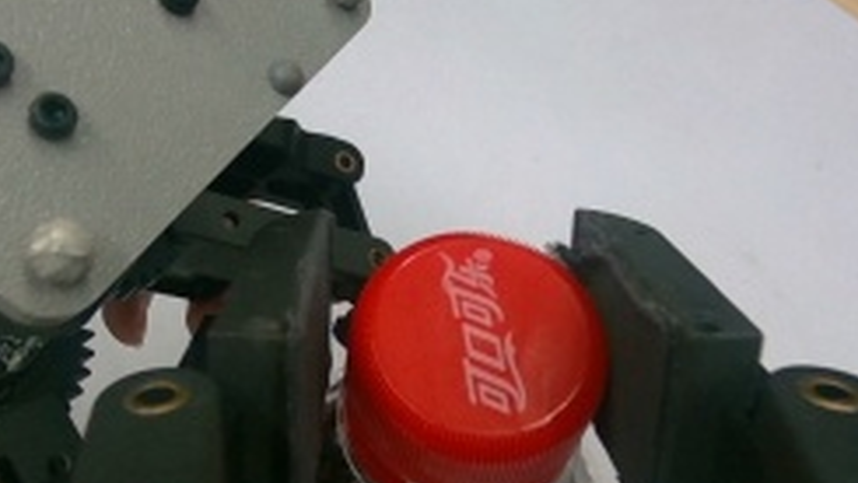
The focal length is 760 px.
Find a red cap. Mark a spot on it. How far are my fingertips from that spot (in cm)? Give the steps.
Where the fingertips would meet: pixel (444, 271), depth ≈ 11.2 cm
Red cap: pixel (474, 376), depth ≈ 10.1 cm
Forward = object depth − fingertip depth = 10.1 − 11.2 = -1.1 cm
Right of the fingertips ≈ 0.3 cm
Down from the fingertips ≈ 1.3 cm
Straight-line distance = √(forward² + right² + down²) = √((-1.1)² + 0.3² + 1.3²) = 1.7 cm
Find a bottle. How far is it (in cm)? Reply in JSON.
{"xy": [485, 467], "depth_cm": 9.6}
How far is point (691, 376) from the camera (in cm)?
8.9
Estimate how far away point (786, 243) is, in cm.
34.1
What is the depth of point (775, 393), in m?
0.084
